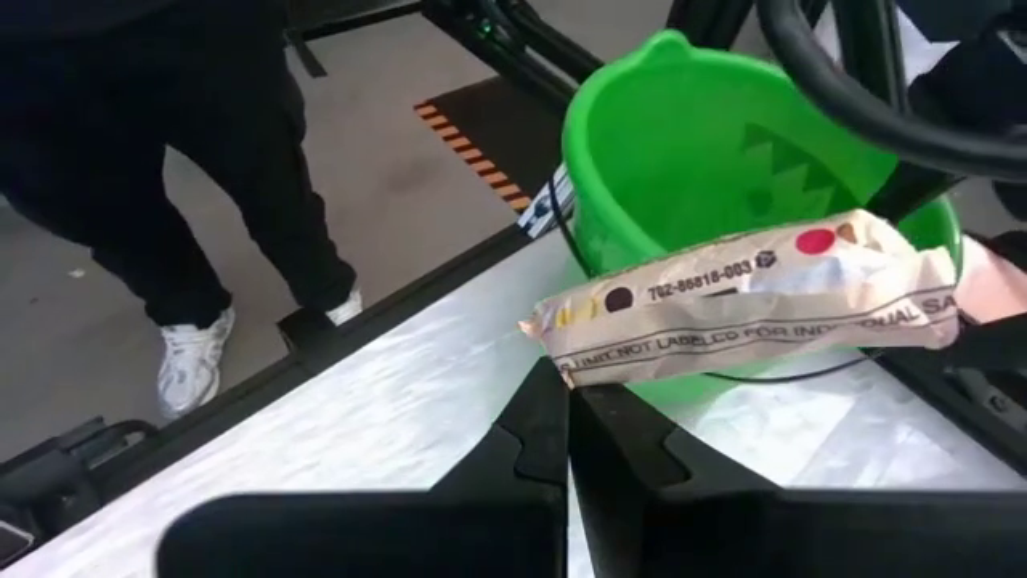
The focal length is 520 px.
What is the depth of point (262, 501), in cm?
3.5
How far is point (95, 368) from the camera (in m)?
1.042
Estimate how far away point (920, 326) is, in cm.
8.1
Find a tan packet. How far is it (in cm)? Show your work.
Location: (755, 297)
Opposite edges: (730, 236), (745, 362)
Size in pixels = √((745 - 730)² + (362 - 236)²) = 127 px
Real size ≈ 2.2 cm
Depth = focal length × real size / size in pixels = 520 × 2.2 / 127 = 9.0 cm
